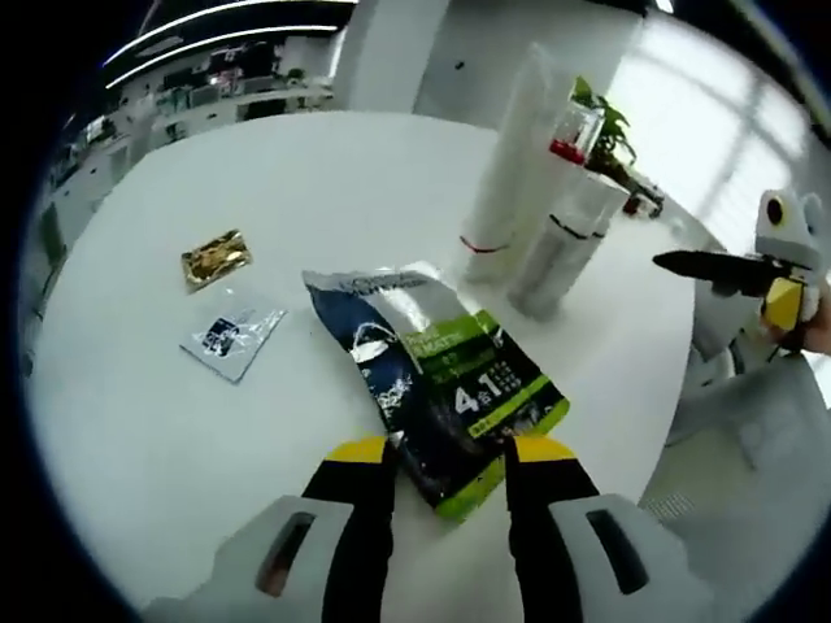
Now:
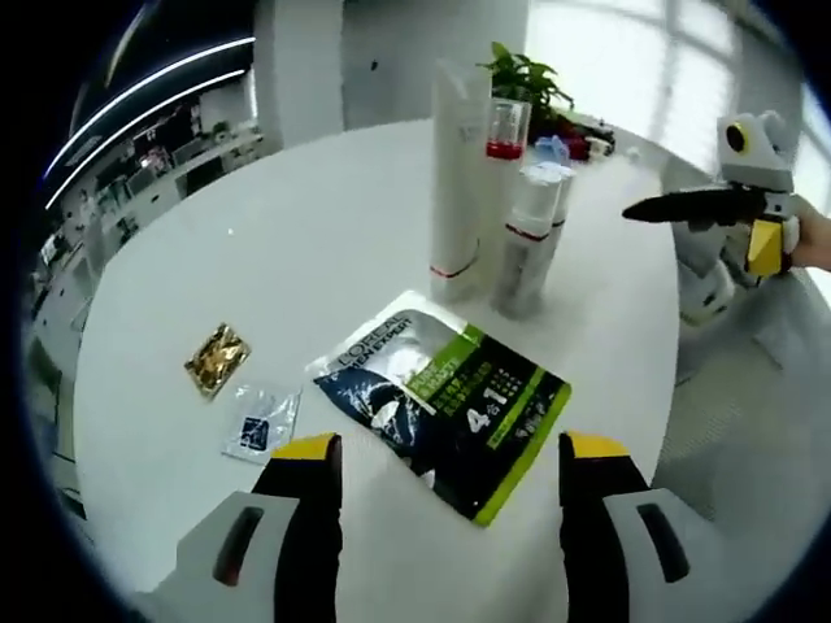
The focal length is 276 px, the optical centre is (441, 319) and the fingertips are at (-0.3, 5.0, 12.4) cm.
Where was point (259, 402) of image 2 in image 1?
[240, 308]
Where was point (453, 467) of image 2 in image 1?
[425, 440]
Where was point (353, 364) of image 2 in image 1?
[354, 292]
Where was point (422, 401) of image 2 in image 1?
[413, 356]
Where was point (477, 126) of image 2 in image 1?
[549, 118]
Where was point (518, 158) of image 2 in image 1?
[578, 165]
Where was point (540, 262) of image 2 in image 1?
[571, 266]
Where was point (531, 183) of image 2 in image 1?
[588, 182]
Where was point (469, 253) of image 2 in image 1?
[502, 239]
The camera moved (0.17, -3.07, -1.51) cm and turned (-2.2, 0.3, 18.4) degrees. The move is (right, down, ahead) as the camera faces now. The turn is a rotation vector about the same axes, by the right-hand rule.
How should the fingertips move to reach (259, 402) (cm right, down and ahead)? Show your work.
Same point in image 1: (240, 308)
Lens distortion: too large to triangulate
Depth by eye ~ 16.5 cm
Right of the camera ~ -13.6 cm
Down from the camera ~ 6.1 cm
Offset = (right, down, depth) - fingertips = (-13.6, 6.1, 16.5) - (-0.3, 5.0, 12.4) = (-13.3, 1.1, 4.1) cm
Between the fingers? no
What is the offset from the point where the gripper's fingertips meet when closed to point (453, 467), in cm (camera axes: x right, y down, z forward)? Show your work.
Same point in image 1: (425, 440)
Lens distortion: too large to triangulate
Depth by eye ~ 14.6 cm
Right of the camera ~ 0.7 cm
Down from the camera ~ 8.8 cm
Offset = (right, down, depth) - fingertips = (0.7, 8.8, 14.6) - (-0.3, 5.0, 12.4) = (1.0, 3.8, 2.2) cm
Between the fingers? no
